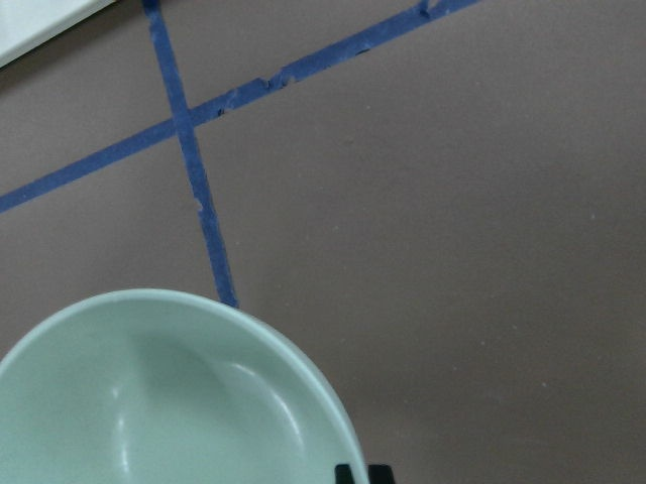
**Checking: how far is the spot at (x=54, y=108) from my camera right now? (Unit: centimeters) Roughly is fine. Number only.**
27

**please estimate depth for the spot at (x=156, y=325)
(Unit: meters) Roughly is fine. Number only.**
0.18

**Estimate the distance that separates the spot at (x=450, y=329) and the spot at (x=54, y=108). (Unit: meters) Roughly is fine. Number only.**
0.25

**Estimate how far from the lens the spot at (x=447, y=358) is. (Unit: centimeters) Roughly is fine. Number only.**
20

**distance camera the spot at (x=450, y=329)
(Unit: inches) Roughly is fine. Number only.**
8

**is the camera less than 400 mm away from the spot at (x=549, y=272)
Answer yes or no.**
Yes.

